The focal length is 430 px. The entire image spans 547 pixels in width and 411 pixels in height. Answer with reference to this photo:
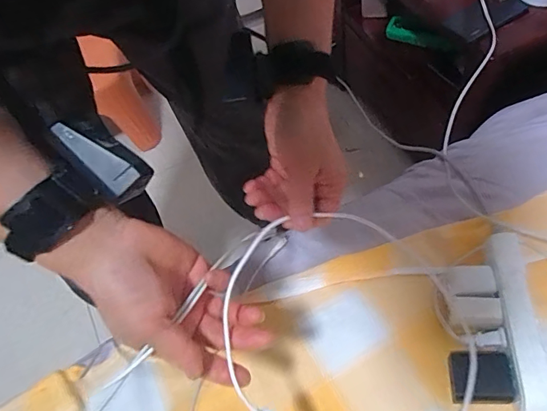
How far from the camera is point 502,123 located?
627 millimetres

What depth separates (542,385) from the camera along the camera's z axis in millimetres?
364

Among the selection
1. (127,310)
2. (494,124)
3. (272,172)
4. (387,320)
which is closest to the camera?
(127,310)

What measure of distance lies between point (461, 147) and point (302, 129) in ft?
1.246

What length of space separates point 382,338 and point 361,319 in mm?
29

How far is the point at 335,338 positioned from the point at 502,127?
16.43 inches

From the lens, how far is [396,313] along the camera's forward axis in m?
0.459

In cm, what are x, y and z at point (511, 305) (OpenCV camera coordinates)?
(23.4, 9.8, 40.2)

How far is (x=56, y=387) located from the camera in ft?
1.759

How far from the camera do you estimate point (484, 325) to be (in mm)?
413

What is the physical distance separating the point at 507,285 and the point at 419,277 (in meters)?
0.091

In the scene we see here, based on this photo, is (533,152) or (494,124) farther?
(494,124)

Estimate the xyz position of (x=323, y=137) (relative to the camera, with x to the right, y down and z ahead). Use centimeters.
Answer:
(4.4, -5.8, 36.3)

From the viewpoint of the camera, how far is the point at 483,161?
22.51 inches

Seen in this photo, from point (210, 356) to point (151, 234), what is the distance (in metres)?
0.105

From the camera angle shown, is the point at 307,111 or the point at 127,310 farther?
the point at 307,111

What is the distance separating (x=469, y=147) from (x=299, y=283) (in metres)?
0.335

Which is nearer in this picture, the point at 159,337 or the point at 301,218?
the point at 159,337

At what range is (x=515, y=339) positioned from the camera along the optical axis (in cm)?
38.7

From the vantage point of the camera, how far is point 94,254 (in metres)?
0.321

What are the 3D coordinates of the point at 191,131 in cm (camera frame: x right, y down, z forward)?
(-13.6, -12.9, 76.3)

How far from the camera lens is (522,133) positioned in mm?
578

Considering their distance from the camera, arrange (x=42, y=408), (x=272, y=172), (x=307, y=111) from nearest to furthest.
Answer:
(x=307, y=111)
(x=272, y=172)
(x=42, y=408)
